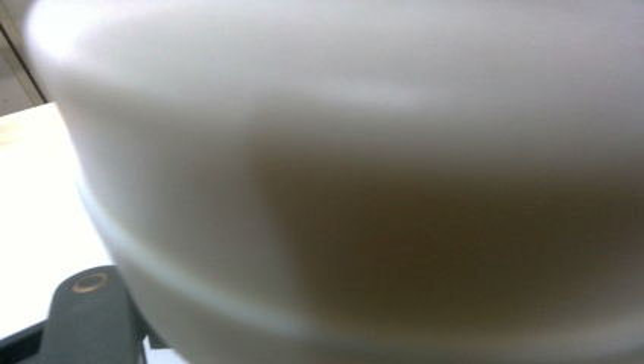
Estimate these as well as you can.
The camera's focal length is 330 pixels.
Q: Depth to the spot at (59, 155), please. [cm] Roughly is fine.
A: 20 cm from the camera.
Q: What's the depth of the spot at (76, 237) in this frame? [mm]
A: That's 154 mm.
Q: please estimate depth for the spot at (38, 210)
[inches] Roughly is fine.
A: Estimated at 7 in.
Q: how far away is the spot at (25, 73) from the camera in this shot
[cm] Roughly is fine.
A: 104 cm.
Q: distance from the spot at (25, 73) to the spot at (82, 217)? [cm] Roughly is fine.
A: The distance is about 125 cm.
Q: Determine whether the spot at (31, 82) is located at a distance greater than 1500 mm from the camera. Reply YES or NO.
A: NO
